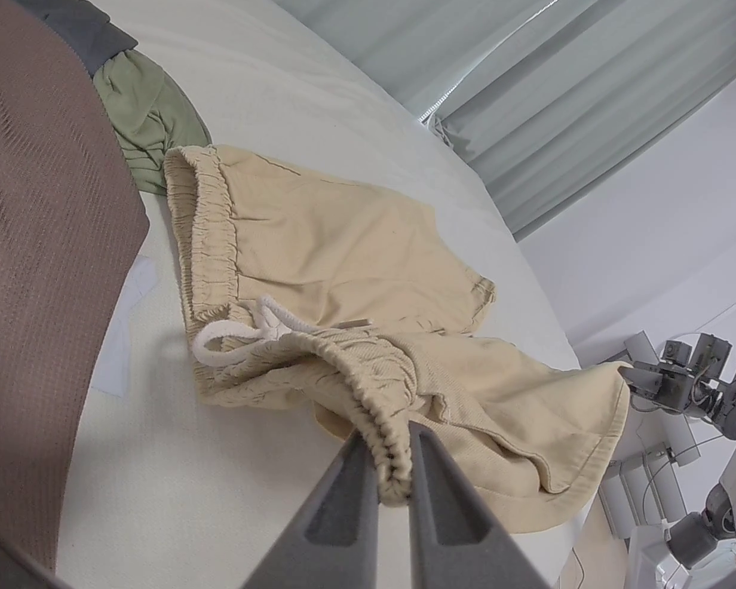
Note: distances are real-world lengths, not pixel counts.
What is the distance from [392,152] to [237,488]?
2.169 feet

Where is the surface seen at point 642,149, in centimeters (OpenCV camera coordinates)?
(189.4, -97.0, 151.8)

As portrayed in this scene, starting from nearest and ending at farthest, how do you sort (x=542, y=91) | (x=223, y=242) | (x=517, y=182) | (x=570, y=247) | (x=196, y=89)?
(x=223, y=242)
(x=196, y=89)
(x=542, y=91)
(x=517, y=182)
(x=570, y=247)

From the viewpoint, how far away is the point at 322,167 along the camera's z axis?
1.241 ft

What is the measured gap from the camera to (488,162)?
5.132ft

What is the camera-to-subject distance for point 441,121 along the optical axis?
130.3 centimetres

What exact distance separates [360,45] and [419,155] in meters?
0.567

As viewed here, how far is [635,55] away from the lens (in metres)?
0.938

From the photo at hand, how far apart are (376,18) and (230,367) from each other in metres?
1.235

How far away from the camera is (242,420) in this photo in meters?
0.171

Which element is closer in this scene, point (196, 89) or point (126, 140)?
point (126, 140)

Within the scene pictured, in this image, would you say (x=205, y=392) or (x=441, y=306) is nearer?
(x=205, y=392)

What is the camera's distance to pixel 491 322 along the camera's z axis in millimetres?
519

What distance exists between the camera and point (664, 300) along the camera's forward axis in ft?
5.398

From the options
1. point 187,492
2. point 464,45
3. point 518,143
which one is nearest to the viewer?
point 187,492

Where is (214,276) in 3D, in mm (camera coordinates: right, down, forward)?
(-94, -10, 179)

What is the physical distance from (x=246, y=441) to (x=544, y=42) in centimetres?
162.1

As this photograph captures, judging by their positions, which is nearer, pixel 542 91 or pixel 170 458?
pixel 170 458

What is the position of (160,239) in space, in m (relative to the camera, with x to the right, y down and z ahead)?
(-0.141, -0.034, 0.186)

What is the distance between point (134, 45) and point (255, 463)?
35.7 centimetres

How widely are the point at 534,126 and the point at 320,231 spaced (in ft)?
5.367

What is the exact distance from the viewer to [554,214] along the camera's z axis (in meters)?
1.993

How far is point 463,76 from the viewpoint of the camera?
1.095m
